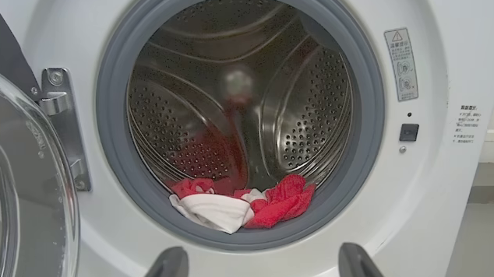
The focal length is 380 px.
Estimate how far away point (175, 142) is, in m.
0.755
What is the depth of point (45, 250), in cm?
29.7
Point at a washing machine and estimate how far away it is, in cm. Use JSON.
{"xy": [110, 57], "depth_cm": 38.1}
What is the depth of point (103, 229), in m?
0.465
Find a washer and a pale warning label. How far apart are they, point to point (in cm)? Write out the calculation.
Washer: pixel (328, 18), depth ≈ 38.3 cm
Pale warning label: pixel (397, 37), depth ≈ 40.1 cm
Gap in the image plane ≈ 7.7 cm
Depth gap = 40.1 - 38.3 = 1.8 cm
Distance = √(gap in the image plane² + depth gap²) = √(7.7² + 1.8²) = 7.9 cm
